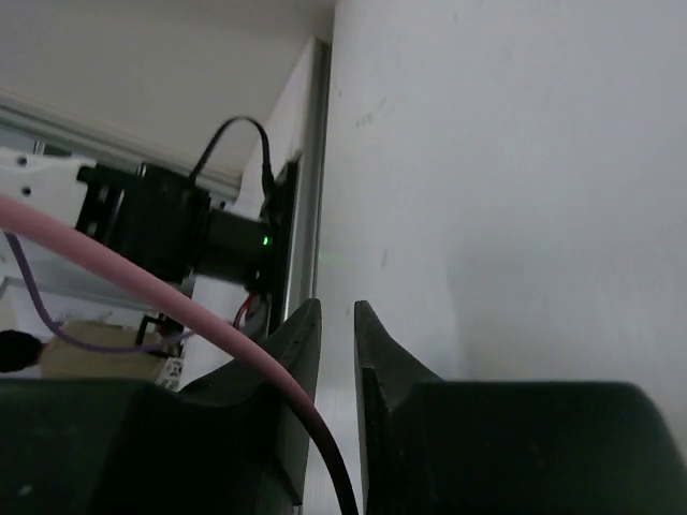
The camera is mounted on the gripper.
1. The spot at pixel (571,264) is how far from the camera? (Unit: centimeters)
About 11.6 cm from the camera.
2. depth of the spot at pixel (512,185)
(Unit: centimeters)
Around 14.5 cm.
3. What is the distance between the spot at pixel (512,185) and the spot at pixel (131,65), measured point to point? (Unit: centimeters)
About 57.1 cm, straight-line.
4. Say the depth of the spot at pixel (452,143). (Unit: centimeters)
I'd say 18.6 cm.
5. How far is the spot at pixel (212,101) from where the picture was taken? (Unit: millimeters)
594 mm or so.
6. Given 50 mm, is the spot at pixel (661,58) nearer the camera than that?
no
